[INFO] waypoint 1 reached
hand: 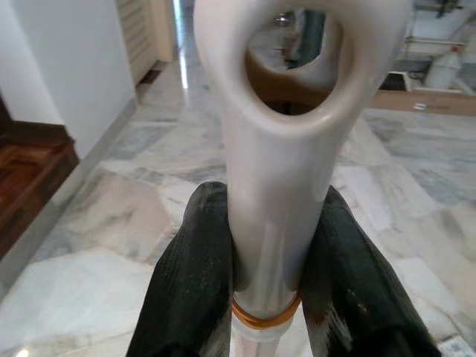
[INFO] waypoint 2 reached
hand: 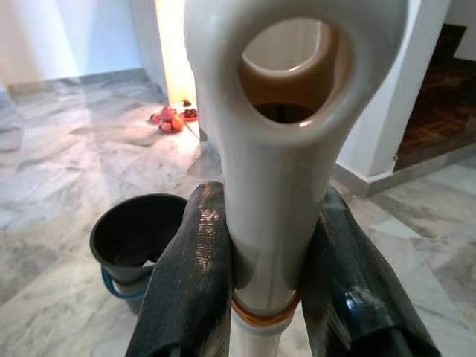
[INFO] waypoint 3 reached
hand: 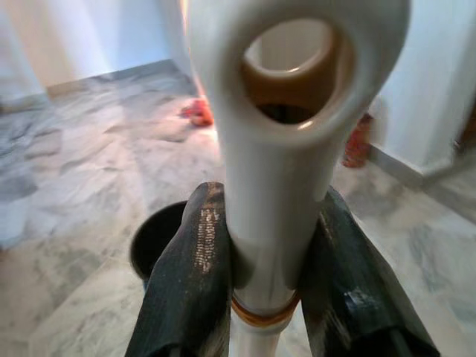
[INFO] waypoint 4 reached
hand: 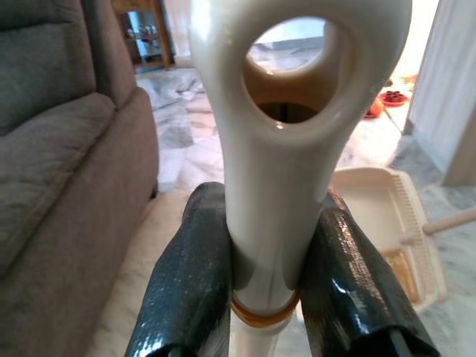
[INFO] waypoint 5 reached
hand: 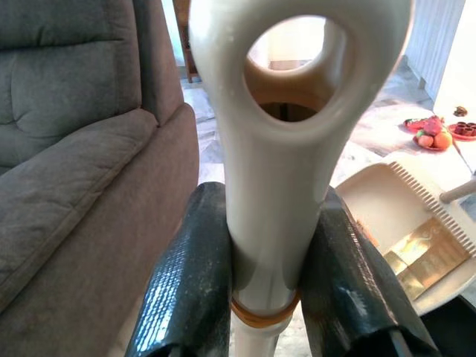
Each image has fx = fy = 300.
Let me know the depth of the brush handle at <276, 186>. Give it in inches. 2.3 inches
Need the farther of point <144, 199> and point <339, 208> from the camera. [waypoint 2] point <144, 199>
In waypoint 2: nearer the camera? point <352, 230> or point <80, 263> point <352, 230>
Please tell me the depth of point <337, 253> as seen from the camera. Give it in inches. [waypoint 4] 2.5 inches
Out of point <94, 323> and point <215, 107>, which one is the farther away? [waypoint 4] point <94, 323>
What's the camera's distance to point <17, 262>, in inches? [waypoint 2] 41.1 inches
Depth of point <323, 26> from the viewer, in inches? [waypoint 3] 2.5 inches
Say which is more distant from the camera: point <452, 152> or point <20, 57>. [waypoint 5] point <452, 152>
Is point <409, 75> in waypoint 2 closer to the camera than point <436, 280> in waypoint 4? no
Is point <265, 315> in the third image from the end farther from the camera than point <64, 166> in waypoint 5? no
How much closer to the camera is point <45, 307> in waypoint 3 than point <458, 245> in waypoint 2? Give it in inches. 5.8 inches
